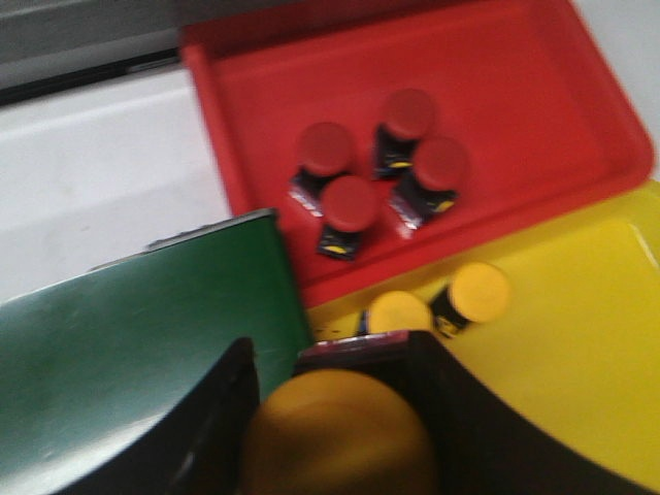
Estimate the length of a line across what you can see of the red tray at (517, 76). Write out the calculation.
Physical span ≈ 32.9 cm
Edges: (222, 177), (591, 40)
Span in pixels = √((591 − 222)² + (177 − 40)²) = 394 px
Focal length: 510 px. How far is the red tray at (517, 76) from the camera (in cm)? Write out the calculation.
Depth = focal length × physical span / span in pixels = 510 × 32.9 / 394 = 42.6 cm
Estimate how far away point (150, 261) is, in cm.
30.1
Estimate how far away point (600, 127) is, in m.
0.43
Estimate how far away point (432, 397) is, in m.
0.09
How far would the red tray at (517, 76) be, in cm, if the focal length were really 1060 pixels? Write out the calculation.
Depth = focal length × physical span / span in pixels = 1060 × 32.9 / 394 = 88.5 cm
